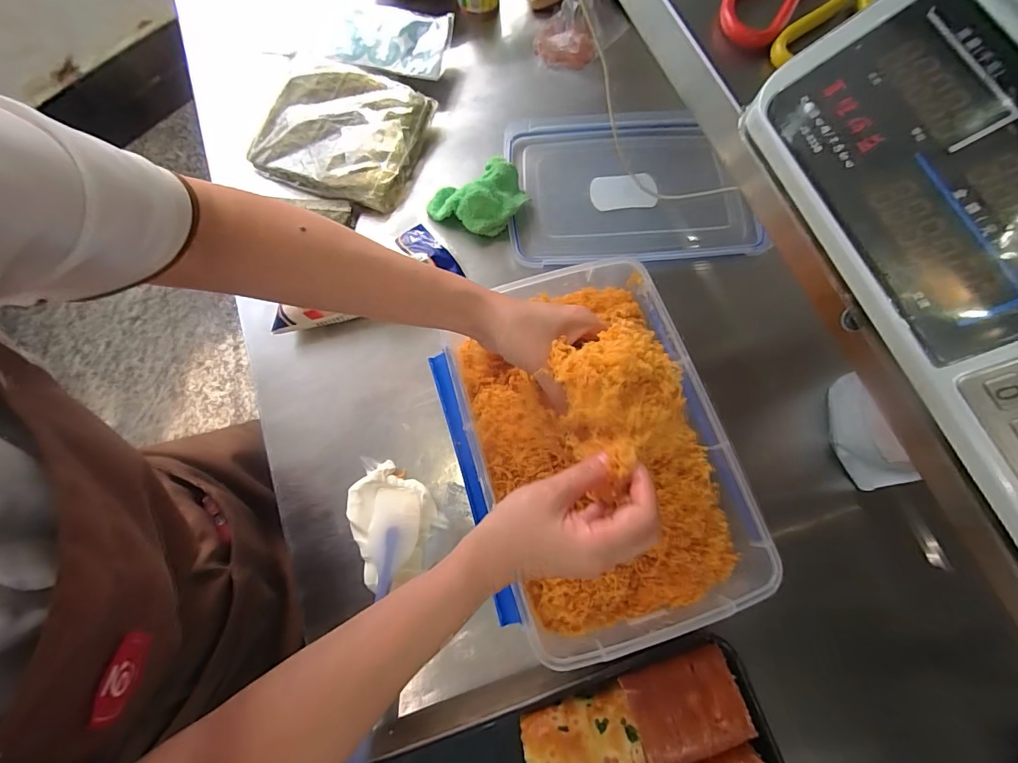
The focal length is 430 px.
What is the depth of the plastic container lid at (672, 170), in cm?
62.6
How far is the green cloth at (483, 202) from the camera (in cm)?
60.8
